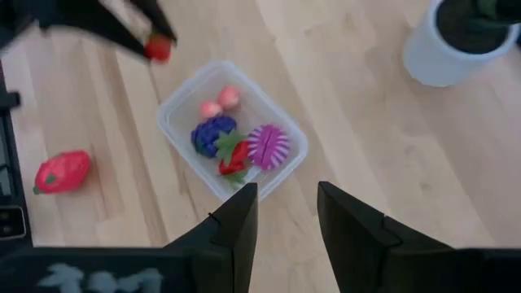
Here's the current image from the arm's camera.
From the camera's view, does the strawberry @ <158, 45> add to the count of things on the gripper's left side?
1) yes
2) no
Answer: 1)
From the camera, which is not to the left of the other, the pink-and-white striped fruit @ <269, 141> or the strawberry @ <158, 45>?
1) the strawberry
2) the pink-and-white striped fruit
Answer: 2)
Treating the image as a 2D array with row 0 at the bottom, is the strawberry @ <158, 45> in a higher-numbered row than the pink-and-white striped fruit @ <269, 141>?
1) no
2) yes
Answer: 2)
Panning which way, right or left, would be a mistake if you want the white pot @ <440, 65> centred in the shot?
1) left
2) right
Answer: 1)
